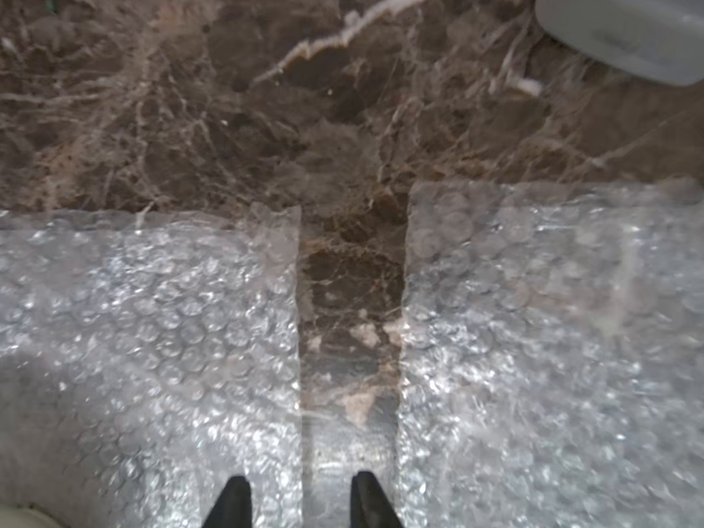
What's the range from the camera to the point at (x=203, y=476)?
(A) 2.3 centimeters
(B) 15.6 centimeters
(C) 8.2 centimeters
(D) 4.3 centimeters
B
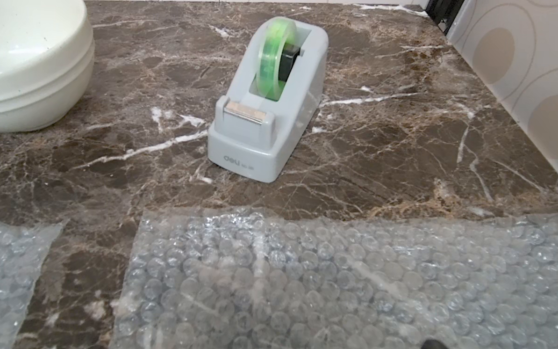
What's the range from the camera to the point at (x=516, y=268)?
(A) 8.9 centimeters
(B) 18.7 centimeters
B
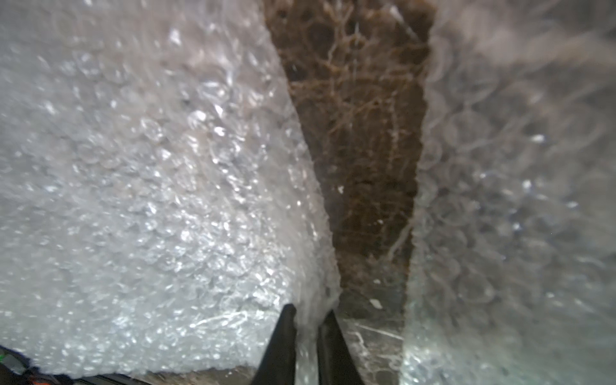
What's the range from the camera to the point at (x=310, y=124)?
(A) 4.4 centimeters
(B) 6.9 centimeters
B
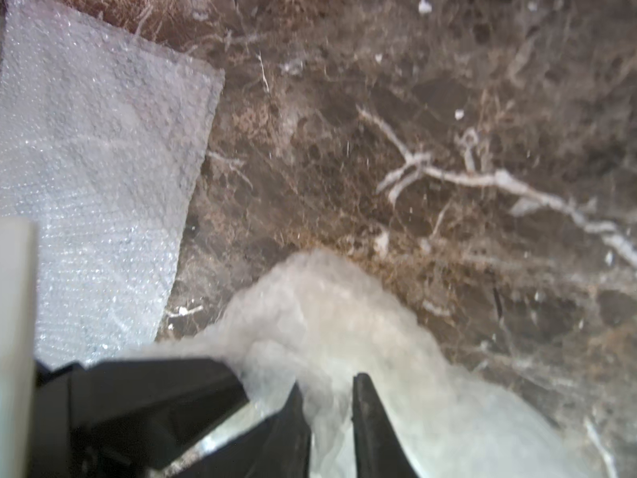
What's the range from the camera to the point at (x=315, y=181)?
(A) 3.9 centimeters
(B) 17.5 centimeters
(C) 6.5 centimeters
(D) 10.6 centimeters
B
